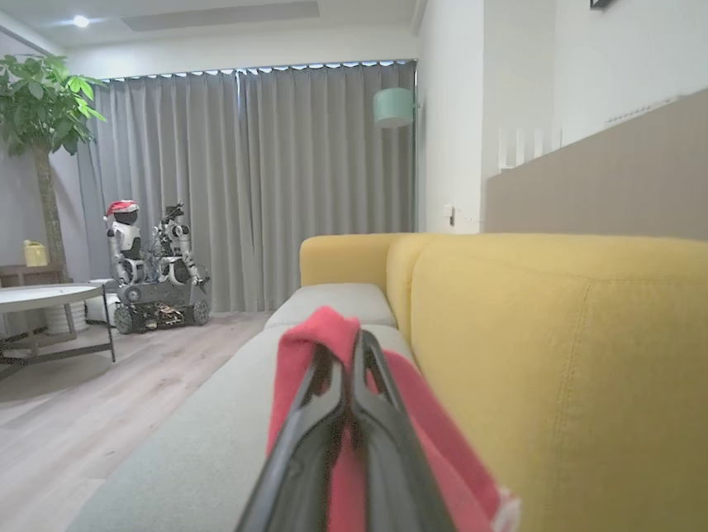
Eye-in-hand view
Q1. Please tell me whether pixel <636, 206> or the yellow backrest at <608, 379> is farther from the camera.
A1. pixel <636, 206>

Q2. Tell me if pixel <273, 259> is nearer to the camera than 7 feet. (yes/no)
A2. no

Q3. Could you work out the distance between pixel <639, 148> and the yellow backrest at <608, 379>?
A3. 1.9 feet

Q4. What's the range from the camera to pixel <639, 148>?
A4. 2.5 feet

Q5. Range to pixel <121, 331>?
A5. 9.9 feet

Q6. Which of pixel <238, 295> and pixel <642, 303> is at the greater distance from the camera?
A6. pixel <238, 295>

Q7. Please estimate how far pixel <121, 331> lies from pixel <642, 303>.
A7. 11.0 feet

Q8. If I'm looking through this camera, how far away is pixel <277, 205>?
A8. 12.0 feet

